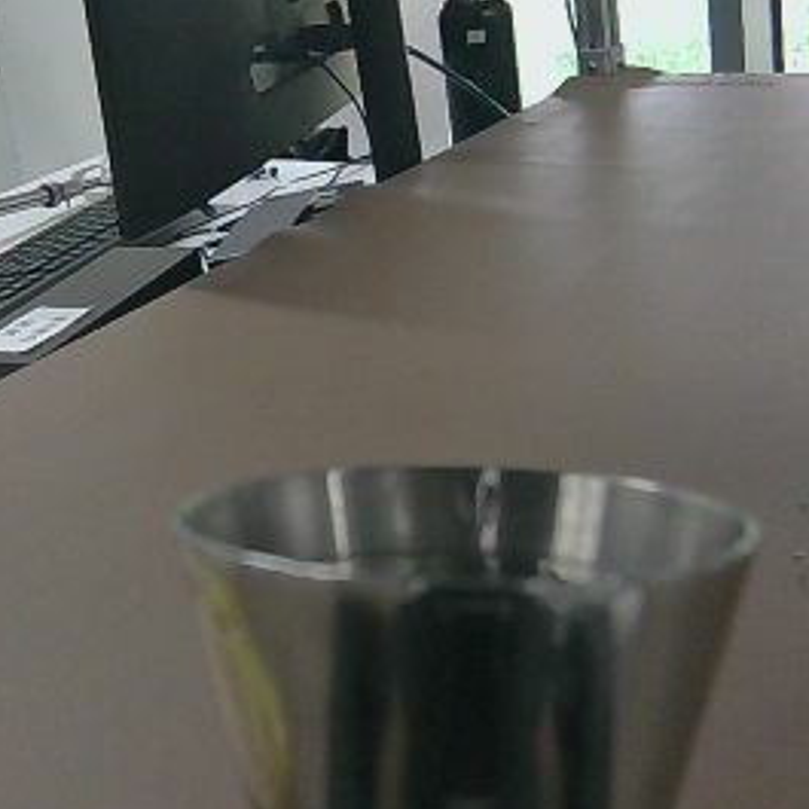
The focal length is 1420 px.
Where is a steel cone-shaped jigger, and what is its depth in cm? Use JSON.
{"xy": [462, 657], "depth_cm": 9.6}
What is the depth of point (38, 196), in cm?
153.4
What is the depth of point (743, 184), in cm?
95.4
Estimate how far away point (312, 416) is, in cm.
70.0
